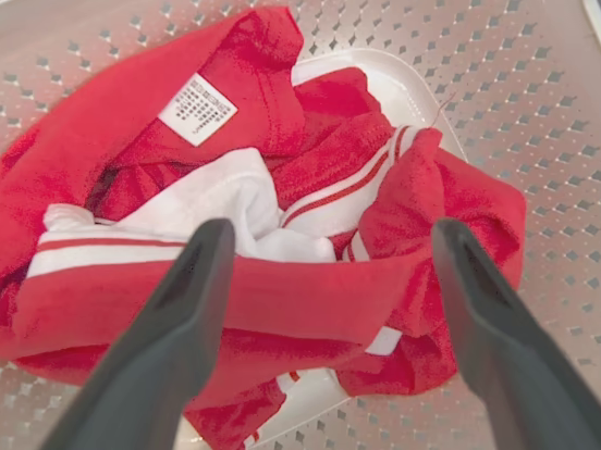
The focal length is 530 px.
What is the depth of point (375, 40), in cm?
30.4
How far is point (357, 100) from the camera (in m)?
0.29
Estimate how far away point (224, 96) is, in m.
0.24
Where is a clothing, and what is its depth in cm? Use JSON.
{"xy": [62, 271], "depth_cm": 18.7}
